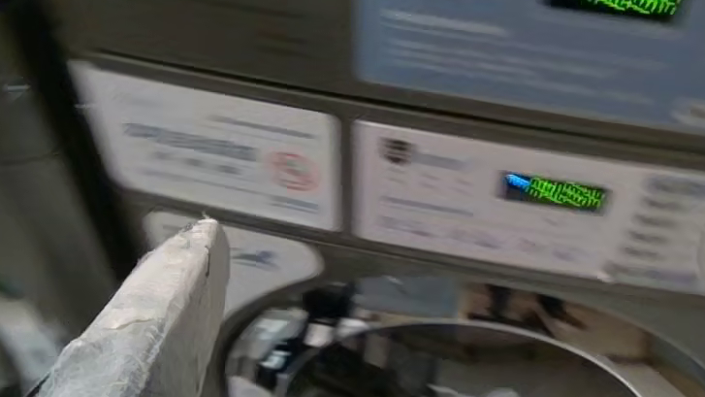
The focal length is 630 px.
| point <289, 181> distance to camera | 46.7 cm. |
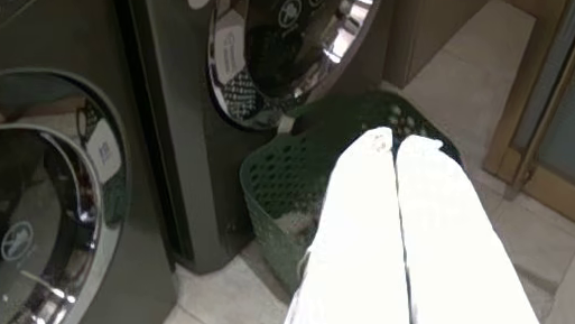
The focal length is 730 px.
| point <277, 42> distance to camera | 124.0 cm. |
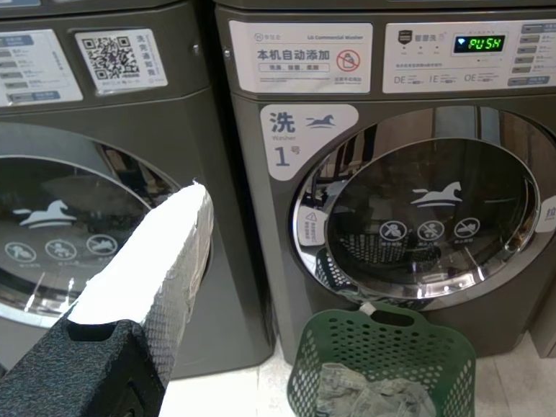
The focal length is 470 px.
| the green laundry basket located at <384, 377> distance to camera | 118.1 cm. |
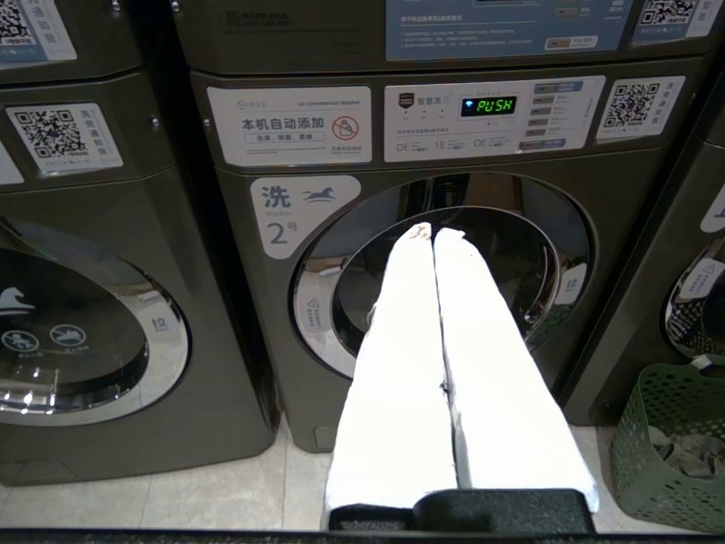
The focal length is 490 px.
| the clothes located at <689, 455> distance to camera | 116.2 cm. |
